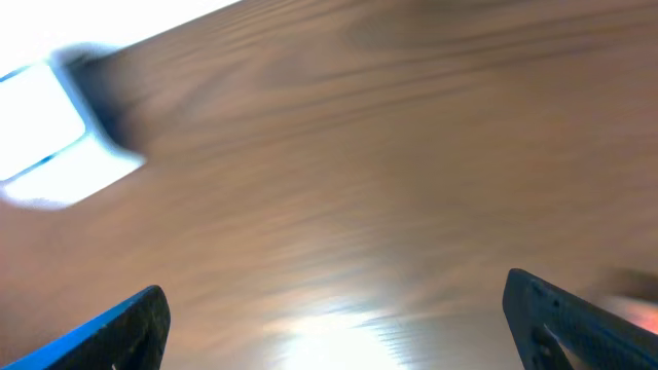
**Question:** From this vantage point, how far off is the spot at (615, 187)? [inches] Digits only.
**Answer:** 10.7

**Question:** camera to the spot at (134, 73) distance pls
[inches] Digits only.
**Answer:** 14.9

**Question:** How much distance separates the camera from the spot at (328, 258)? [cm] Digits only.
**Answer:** 32.3

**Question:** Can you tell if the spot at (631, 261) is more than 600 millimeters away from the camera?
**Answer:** No

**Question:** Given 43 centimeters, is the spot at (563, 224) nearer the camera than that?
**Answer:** Yes

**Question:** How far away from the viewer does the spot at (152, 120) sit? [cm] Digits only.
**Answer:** 37.0

